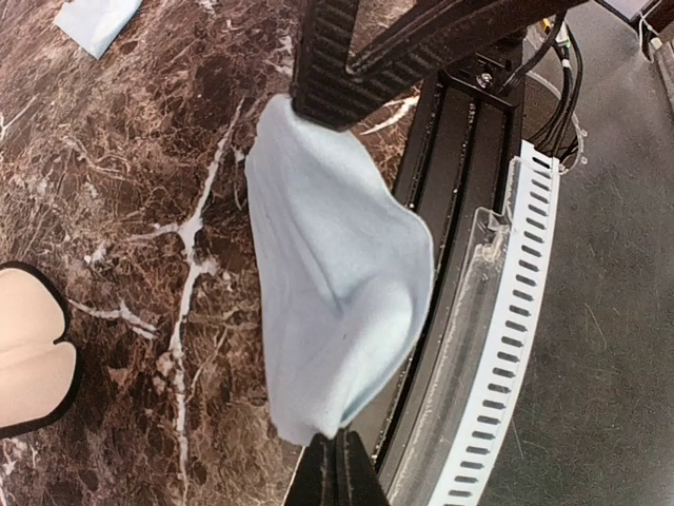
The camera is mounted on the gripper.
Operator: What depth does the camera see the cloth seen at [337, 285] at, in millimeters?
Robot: around 99 millimeters
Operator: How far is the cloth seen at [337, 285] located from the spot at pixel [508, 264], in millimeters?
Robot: around 174 millimeters
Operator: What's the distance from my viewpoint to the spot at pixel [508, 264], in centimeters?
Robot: around 22.5 centimeters
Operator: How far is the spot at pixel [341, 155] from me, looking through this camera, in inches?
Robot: around 3.8 inches
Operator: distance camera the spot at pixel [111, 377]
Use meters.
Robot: around 0.192 meters
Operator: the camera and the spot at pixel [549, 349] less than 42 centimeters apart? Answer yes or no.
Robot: yes
